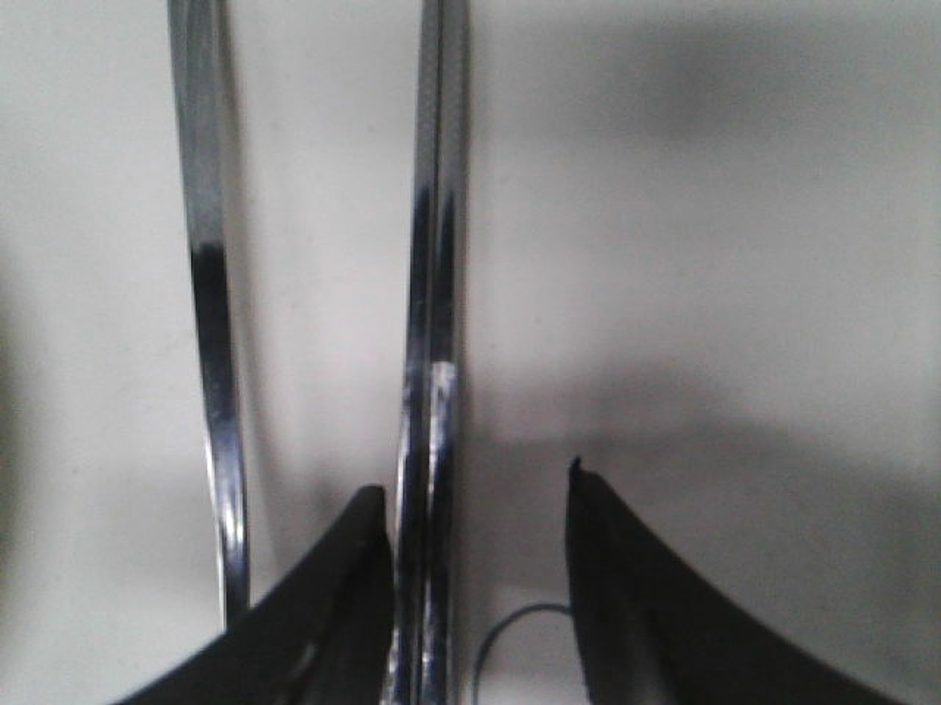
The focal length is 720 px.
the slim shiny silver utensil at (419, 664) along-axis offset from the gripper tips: 8 mm
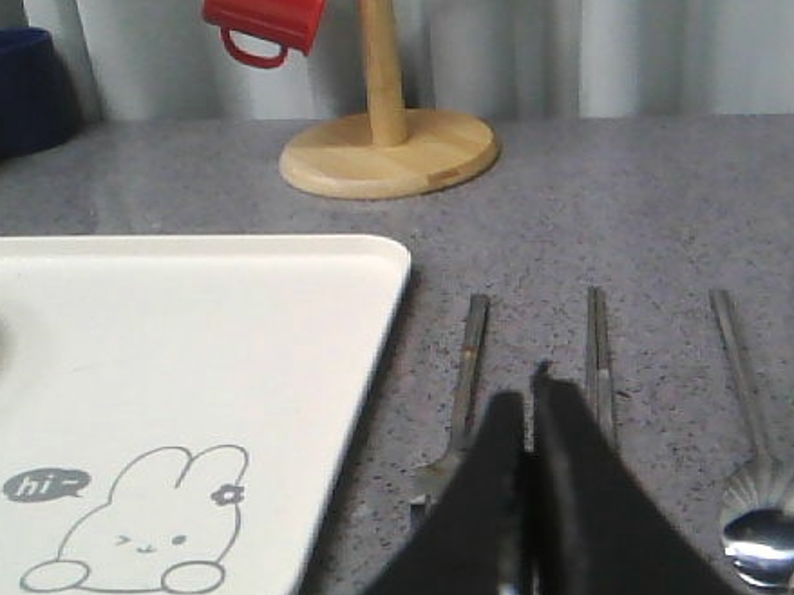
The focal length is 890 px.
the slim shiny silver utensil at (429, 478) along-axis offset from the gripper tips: 170 mm
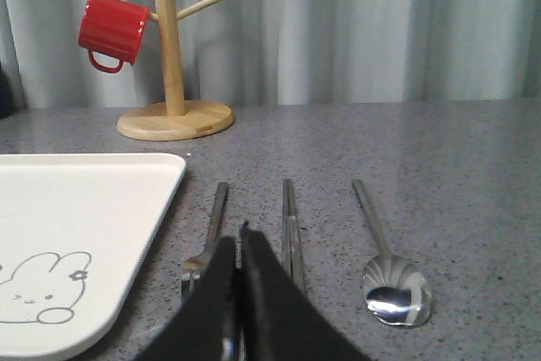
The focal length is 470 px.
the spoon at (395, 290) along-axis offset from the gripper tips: 122 mm
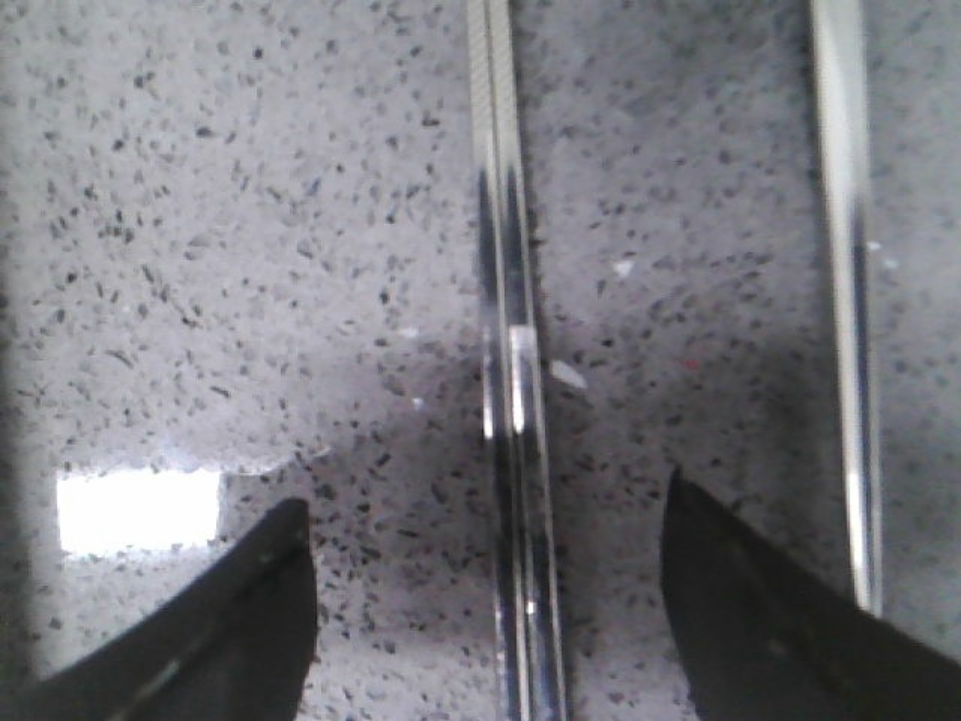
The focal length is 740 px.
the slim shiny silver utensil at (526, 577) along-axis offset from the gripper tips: 17 mm
